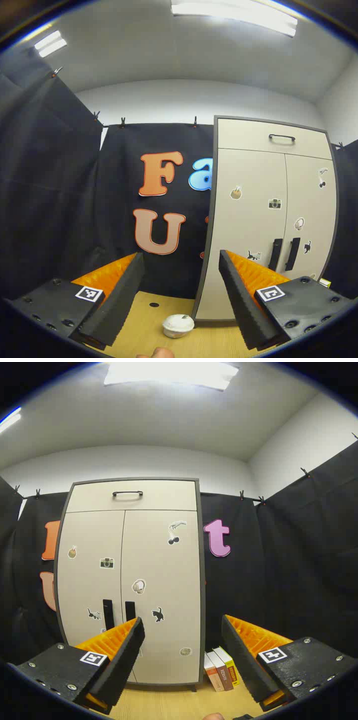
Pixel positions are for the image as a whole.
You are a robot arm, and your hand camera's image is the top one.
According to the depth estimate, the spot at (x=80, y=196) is 80 cm from the camera.
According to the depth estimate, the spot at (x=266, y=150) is 53 cm from the camera.
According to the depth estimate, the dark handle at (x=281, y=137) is 53 cm from the camera.
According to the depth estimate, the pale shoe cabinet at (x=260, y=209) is 47 cm from the camera.
